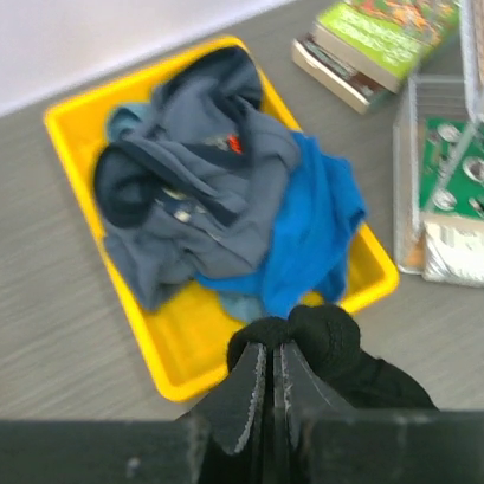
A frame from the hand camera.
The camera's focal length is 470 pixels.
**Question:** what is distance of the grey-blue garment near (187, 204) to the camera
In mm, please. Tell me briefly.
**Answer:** About 427mm from the camera.

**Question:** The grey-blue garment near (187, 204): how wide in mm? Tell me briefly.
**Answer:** I'd put it at 191mm.

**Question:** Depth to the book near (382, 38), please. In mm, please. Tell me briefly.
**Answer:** I'd say 571mm.

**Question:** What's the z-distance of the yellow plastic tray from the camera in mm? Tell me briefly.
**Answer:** I'd estimate 486mm.

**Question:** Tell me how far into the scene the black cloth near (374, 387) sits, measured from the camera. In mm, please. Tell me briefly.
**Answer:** Depth: 403mm.

